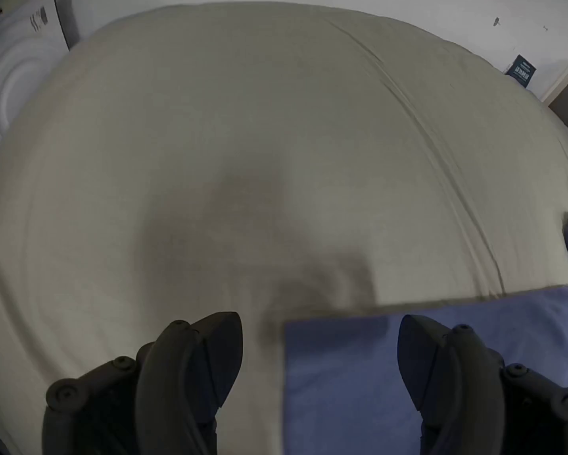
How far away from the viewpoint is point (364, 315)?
12.5 centimetres

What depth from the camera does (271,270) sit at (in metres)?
0.135

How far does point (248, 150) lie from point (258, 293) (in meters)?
0.107

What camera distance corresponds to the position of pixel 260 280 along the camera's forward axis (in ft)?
0.434

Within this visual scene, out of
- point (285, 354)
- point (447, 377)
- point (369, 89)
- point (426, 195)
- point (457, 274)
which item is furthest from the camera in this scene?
point (369, 89)

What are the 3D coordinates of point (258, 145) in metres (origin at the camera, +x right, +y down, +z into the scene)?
(-0.022, -0.065, 0.172)

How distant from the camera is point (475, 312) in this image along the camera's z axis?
12.0 centimetres

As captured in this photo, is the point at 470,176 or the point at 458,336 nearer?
the point at 458,336

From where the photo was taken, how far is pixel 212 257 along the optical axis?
136mm

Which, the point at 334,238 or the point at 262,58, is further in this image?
the point at 262,58

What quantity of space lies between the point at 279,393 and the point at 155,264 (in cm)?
10.8

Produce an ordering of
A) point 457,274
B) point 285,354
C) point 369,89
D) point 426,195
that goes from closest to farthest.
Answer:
point 285,354
point 457,274
point 426,195
point 369,89

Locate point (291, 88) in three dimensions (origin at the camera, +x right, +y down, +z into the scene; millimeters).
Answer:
(3, -144, 206)

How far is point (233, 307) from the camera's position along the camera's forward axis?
12.5 centimetres

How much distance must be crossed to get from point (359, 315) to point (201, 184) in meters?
0.138

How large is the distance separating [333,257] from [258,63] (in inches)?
9.52

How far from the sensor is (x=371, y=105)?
204 millimetres

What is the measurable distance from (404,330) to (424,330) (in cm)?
2.3

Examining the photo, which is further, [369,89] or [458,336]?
[369,89]

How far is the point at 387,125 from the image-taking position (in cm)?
19.3

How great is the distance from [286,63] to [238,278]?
0.821ft

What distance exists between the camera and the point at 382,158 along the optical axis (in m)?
0.175

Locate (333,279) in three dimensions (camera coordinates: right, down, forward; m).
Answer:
(0.030, 0.032, 0.134)
